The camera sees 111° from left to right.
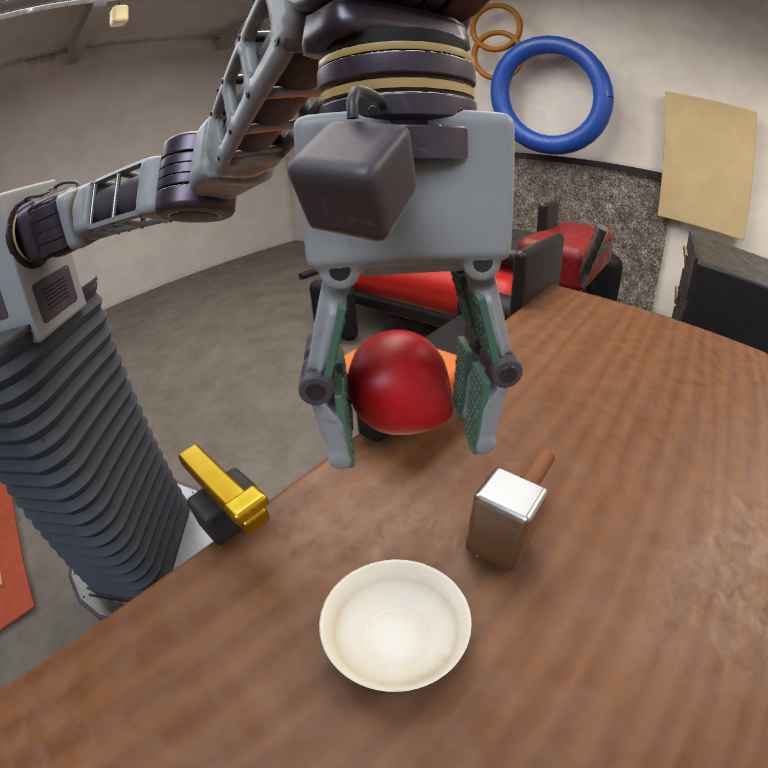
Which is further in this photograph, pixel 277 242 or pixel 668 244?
pixel 277 242

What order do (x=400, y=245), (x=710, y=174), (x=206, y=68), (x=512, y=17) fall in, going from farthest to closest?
(x=206, y=68), (x=512, y=17), (x=710, y=174), (x=400, y=245)

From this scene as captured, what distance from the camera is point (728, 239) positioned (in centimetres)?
228.0

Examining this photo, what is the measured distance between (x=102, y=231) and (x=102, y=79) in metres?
4.868

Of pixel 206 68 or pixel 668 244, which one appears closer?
pixel 668 244

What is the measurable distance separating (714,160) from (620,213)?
1.031m

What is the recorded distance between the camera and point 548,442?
0.620 metres

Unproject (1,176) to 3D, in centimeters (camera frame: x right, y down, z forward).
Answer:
(-405.3, -219.9, 236.1)

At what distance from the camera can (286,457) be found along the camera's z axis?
5.762 feet

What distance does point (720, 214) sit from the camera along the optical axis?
85.13 inches

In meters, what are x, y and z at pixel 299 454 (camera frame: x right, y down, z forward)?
(-0.388, 0.323, 1.771)

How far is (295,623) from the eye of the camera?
384 mm

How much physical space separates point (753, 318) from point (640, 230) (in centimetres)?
227.5

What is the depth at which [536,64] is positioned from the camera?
2.607m

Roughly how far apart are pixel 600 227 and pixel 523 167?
2.272m

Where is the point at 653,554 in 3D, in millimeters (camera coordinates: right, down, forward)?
(360, 228, 410)

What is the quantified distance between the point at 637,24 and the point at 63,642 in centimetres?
520.9

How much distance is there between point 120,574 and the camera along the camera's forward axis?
0.782 metres

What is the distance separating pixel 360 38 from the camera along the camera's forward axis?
0.100 metres

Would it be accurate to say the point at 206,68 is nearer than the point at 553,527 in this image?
No

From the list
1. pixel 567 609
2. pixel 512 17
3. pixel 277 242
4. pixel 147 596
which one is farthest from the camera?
pixel 277 242

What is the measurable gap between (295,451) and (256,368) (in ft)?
2.936

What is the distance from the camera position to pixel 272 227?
5513 mm
